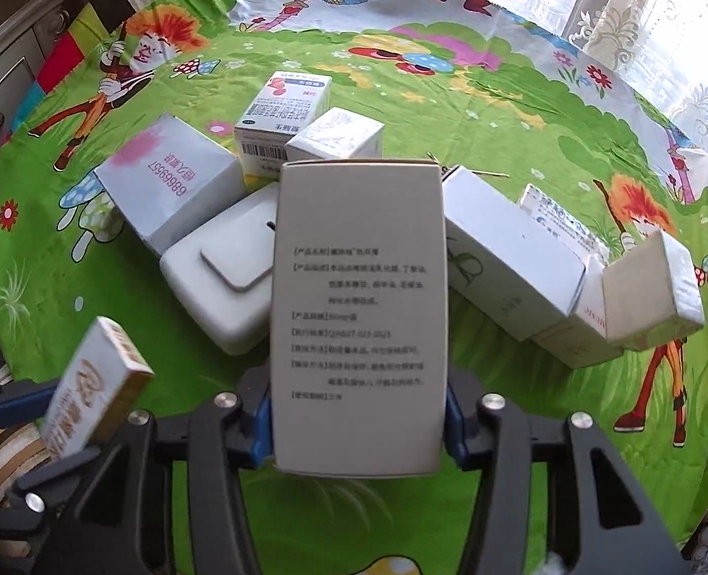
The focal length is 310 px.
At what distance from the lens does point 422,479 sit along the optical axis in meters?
0.12

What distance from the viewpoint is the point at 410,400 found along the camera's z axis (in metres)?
0.08

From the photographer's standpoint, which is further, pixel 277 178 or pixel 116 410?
pixel 277 178

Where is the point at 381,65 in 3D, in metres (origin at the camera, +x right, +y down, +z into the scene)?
(0.026, -0.216, 0.247)

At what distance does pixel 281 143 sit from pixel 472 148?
0.14 m

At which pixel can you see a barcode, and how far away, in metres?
(264, 150), 0.154 metres

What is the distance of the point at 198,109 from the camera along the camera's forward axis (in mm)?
207

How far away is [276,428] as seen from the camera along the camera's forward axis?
0.256ft

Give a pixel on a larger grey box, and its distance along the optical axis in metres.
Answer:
(359, 310), 0.082 metres

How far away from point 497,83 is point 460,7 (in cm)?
17.0

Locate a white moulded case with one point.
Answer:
[220,280]

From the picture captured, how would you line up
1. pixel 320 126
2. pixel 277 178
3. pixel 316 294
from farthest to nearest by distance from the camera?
1. pixel 277 178
2. pixel 320 126
3. pixel 316 294

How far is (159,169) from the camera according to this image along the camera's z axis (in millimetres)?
135

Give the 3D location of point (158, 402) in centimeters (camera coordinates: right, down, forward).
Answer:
(-9.7, 6.0, 12.6)

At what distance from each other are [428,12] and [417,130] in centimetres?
27.2

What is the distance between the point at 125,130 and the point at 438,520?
36.3cm

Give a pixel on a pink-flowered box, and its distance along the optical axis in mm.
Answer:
[170,189], 132 mm

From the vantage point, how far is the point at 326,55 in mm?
250

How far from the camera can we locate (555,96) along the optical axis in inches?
9.89

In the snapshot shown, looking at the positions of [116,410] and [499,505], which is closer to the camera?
[499,505]

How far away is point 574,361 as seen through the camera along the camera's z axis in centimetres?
13.6
